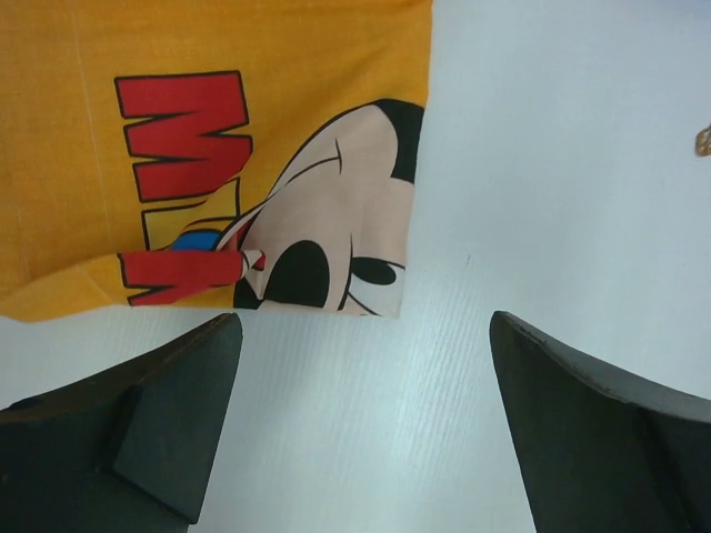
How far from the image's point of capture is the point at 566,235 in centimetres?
32.6

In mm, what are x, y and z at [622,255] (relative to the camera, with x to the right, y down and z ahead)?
(205, -9, 337)

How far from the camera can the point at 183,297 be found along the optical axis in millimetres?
243

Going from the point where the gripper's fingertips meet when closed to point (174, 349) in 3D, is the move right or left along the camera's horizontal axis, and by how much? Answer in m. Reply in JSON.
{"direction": "left", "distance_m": 0.047}

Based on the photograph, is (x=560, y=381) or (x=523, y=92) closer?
(x=560, y=381)

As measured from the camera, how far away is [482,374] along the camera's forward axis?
0.318m

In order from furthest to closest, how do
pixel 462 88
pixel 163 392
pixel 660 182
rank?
pixel 660 182, pixel 462 88, pixel 163 392

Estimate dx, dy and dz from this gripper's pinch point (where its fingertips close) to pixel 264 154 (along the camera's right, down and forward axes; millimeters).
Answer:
(-58, -85, 106)

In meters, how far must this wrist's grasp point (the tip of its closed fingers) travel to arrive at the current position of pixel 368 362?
0.159

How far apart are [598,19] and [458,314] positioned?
247 mm

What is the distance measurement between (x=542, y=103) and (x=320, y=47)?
0.546 feet

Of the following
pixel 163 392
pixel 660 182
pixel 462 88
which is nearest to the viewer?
pixel 163 392

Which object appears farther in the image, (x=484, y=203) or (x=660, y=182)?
(x=660, y=182)

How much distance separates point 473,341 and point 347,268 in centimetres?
10.8

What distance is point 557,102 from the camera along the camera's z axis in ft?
1.051

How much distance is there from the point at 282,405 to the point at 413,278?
0.125 metres

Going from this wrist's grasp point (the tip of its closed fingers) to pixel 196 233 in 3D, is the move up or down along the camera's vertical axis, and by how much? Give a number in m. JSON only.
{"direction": "up", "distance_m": 0.038}

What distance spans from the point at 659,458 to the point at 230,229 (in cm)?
22.5

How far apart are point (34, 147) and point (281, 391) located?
0.693 feet

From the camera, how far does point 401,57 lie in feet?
0.950

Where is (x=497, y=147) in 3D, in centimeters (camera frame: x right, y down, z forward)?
(9.8, -8.7, 31.3)

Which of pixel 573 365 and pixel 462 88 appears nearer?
pixel 573 365

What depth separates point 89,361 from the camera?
0.877 ft

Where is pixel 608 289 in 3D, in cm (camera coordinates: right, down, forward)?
(19.3, 1.7, 33.6)

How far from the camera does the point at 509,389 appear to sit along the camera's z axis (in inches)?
5.10

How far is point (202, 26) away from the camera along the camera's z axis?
0.878 ft

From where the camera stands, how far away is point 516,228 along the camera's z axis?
0.318 meters
